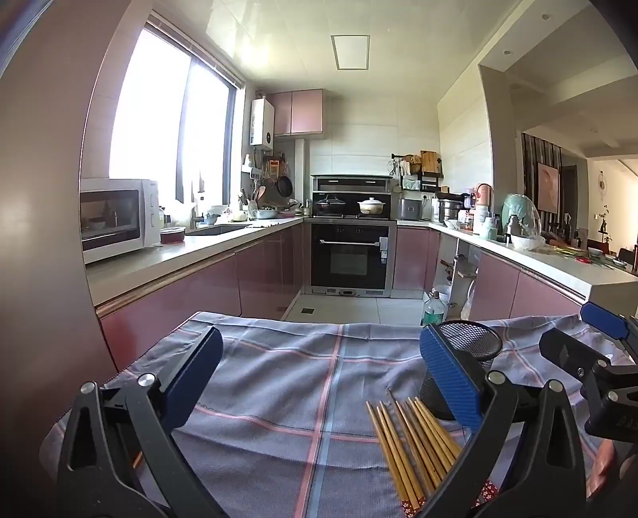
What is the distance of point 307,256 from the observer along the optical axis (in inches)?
97.62

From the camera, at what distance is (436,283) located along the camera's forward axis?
201.9 centimetres

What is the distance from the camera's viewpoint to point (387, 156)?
8.733 ft

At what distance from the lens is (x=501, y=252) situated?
0.944 meters

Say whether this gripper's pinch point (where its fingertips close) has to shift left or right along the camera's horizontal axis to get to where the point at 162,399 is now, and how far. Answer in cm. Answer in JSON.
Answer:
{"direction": "left", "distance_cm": 5.2}

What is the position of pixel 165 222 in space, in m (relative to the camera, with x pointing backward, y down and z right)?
(-1.250, -0.207, -0.929)

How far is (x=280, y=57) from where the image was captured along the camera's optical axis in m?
1.638

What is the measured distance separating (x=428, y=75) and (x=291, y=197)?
209.9 cm

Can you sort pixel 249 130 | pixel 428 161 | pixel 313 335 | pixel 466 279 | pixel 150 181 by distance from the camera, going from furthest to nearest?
pixel 428 161, pixel 249 130, pixel 466 279, pixel 150 181, pixel 313 335

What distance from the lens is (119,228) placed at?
590 millimetres

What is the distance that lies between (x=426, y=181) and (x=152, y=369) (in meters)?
2.975

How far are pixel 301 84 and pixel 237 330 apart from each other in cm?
272.2

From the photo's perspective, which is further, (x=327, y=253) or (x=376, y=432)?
(x=327, y=253)

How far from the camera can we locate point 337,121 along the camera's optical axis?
104.25 inches

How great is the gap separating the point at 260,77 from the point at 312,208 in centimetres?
161.0

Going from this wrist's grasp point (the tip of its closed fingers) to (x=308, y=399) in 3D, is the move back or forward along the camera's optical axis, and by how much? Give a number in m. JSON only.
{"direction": "forward", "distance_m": 0.138}

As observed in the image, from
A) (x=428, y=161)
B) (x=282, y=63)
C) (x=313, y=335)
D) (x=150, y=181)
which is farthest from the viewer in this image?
(x=428, y=161)

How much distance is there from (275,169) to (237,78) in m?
1.169

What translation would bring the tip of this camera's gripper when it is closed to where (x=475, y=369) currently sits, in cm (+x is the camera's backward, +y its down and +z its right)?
(6.0, 0.7, 5.7)

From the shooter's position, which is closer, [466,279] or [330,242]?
[466,279]

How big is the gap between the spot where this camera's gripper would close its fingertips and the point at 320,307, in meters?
2.168

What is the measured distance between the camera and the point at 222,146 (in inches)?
81.35

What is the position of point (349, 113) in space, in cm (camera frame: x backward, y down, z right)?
(-260.2, -175.0, 34.8)

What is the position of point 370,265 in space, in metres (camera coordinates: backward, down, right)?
(-2.415, 0.080, 0.492)

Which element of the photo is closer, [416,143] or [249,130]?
[249,130]

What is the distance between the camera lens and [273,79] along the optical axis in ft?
6.728

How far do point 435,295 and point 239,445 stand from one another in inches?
69.33
